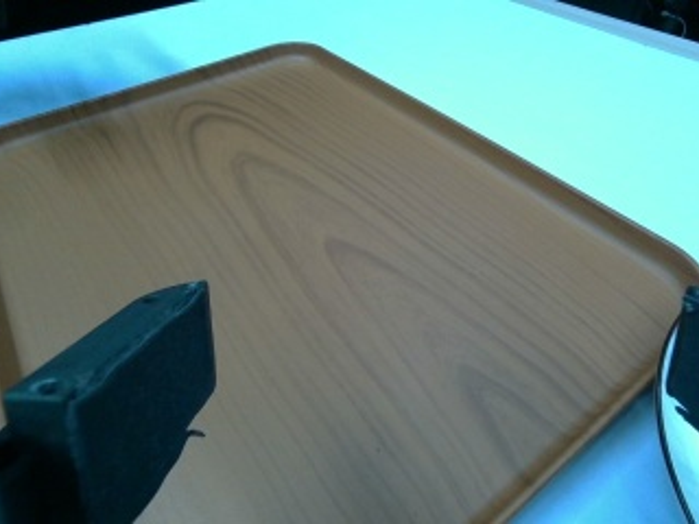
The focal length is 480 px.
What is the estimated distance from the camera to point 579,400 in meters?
0.170

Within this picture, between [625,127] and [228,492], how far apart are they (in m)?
0.312

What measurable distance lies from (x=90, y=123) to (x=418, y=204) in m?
0.257

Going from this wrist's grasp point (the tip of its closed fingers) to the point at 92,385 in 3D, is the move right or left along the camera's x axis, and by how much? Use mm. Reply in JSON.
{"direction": "left", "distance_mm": 50}

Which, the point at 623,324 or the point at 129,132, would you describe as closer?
the point at 623,324

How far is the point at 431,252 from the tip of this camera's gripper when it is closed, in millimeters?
125

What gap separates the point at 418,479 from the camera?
0.519 ft

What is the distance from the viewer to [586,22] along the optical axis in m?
0.427

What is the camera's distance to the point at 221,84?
0.393 m

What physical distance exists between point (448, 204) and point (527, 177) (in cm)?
4.8

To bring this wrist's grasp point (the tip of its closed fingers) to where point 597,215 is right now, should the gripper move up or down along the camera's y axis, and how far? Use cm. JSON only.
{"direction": "up", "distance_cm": 3.0}

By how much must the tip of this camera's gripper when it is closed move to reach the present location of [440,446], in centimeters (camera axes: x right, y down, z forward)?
(1.3, 5.9, 5.4)

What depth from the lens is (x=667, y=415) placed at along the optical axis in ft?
0.483

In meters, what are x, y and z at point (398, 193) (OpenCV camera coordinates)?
(0.029, -0.039, 0.270)

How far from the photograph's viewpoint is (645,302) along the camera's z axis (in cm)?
19.7

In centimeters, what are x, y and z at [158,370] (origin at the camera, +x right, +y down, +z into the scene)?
(-2.8, 1.6, 7.3)

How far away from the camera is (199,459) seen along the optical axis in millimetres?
174

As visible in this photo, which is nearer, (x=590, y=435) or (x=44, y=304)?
(x=590, y=435)

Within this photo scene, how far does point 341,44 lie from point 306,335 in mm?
326

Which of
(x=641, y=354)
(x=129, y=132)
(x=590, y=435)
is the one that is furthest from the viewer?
(x=129, y=132)

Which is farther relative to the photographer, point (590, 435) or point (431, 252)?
point (431, 252)

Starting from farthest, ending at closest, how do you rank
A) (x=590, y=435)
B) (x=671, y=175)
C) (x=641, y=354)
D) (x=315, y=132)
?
(x=315, y=132) → (x=671, y=175) → (x=641, y=354) → (x=590, y=435)

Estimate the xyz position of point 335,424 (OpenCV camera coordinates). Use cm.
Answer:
(-0.5, 6.0, 17.6)

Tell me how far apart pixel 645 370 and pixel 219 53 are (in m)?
0.426

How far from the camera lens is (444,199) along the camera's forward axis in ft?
0.857

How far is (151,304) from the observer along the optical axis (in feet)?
0.268
